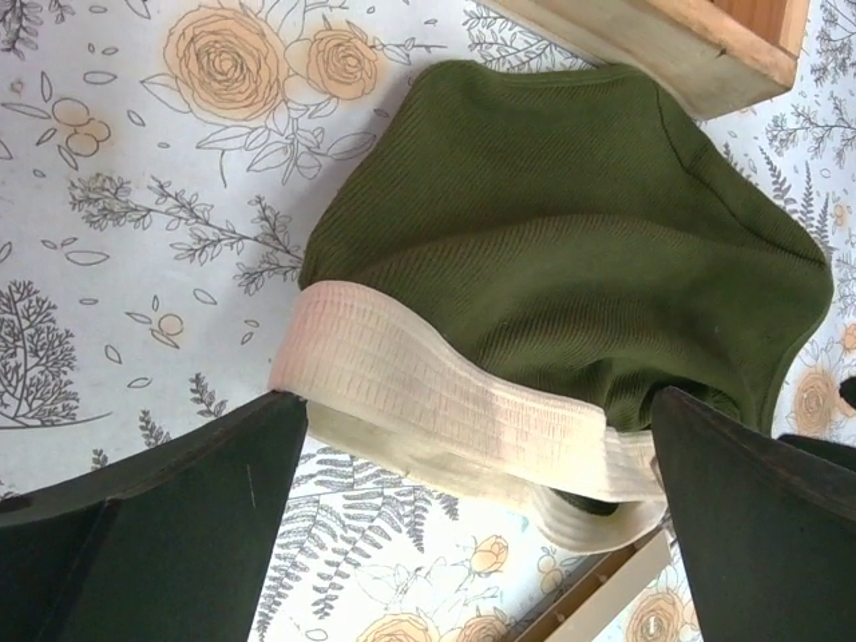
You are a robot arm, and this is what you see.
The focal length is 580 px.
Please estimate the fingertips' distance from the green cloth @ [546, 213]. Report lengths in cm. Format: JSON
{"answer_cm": 12.1}
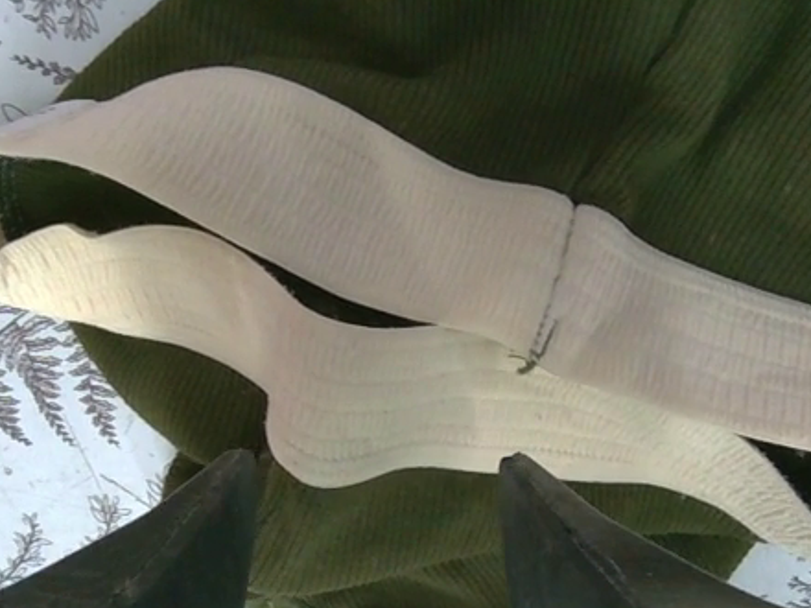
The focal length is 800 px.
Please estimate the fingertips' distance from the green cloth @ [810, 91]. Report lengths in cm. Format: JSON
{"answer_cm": 11.1}
